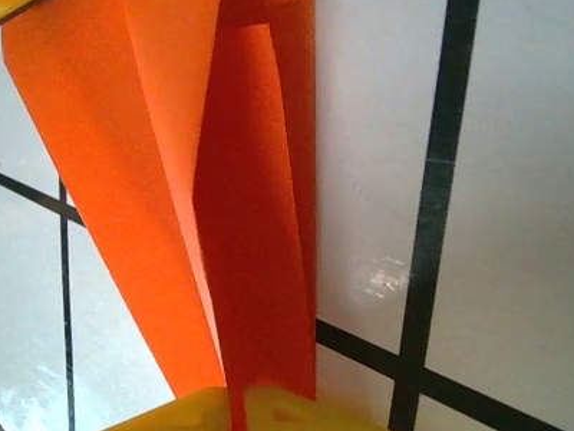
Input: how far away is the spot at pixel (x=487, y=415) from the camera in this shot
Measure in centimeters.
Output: Approximately 7.5 cm.
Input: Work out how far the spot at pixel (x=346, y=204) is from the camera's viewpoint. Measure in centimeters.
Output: Approximately 8.4 cm.
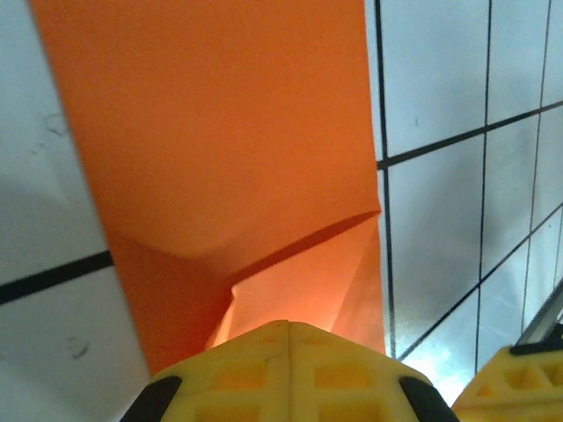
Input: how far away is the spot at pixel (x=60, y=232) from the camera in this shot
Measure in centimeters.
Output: Approximately 7.2 cm.
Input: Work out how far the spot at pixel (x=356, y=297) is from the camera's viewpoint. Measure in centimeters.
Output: Approximately 14.2 cm.
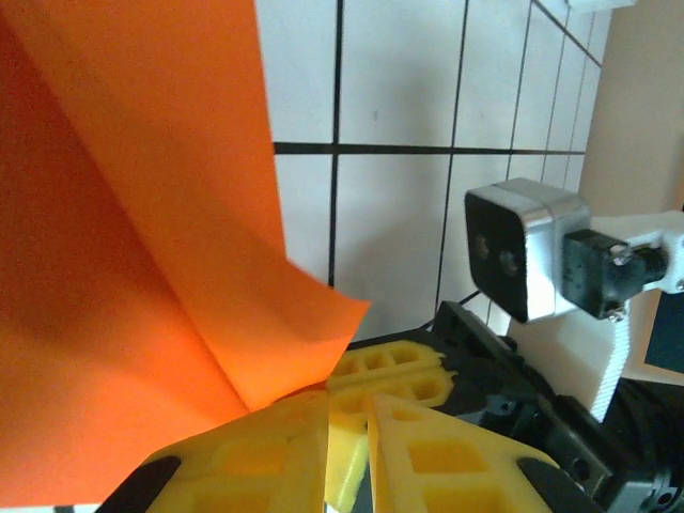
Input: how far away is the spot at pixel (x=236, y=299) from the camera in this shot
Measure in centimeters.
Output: Approximately 12.4 cm.
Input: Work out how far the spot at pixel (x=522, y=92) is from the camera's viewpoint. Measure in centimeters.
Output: Approximately 30.2 cm.
